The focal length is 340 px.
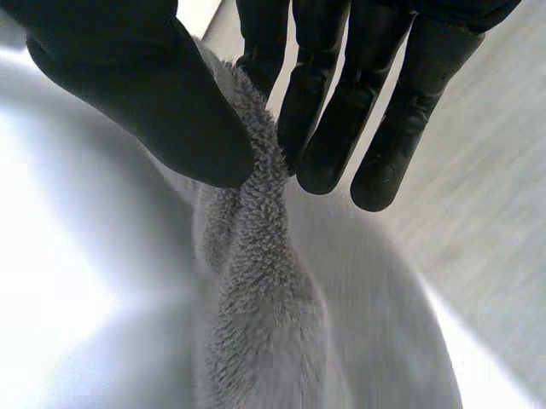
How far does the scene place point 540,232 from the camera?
485 millimetres

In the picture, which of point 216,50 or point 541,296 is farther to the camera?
point 216,50

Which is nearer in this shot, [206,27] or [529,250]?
[529,250]

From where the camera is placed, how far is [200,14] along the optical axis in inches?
32.62

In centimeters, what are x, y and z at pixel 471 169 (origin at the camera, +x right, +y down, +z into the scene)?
(32.3, -5.2, 53.5)

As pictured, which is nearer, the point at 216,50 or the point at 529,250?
the point at 529,250

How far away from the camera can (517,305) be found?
0.503 metres

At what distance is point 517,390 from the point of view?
1.660ft

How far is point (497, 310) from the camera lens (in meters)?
0.519

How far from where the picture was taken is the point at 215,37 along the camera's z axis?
2.866 feet

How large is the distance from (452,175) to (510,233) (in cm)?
12.2

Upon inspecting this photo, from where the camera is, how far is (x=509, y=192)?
1.659ft

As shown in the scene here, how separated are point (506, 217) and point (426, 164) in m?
0.143

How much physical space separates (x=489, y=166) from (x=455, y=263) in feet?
0.541

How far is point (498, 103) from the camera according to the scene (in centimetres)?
51.0

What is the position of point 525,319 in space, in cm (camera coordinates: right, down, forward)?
(38.3, 17.7, 49.7)

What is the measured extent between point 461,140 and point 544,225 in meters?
0.171

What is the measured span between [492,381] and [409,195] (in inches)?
12.11

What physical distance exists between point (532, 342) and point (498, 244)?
14.9 centimetres

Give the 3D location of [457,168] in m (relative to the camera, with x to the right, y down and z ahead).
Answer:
(0.307, -0.055, 0.546)

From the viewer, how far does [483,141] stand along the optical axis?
52.4 cm
